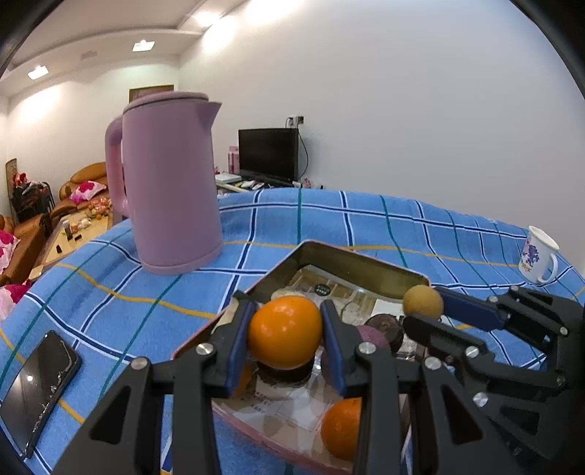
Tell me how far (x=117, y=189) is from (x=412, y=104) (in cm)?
151.8

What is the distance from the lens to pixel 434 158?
1059 millimetres

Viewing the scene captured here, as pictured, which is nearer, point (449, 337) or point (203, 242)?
point (449, 337)

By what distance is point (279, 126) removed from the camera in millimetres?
1818

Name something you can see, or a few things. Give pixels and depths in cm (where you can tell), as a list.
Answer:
- orange [285, 331]: 9.3 cm
- mug [539, 255]
- tin tray [351, 261]: 24.1 cm
- phone [36, 391]
- blue checked cloth [365, 223]: 35.5 cm
- pink kettle [170, 182]: 22.5 cm

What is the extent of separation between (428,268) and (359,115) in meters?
1.42

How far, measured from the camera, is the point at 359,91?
1.21 meters

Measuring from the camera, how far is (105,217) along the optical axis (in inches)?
51.96

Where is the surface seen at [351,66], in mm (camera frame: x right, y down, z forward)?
(463, -1314, 1149)

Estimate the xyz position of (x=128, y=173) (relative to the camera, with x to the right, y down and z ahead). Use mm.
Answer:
(-192, -94, 211)

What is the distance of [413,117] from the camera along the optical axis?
41.11 inches

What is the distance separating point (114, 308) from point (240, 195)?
0.29 m

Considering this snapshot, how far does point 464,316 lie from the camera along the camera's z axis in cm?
10.4

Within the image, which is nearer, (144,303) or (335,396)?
(335,396)

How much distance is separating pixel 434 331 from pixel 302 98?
1939mm

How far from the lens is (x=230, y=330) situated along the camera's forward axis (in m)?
0.09

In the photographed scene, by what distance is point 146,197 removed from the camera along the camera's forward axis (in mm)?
224

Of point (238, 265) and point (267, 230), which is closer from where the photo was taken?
point (238, 265)
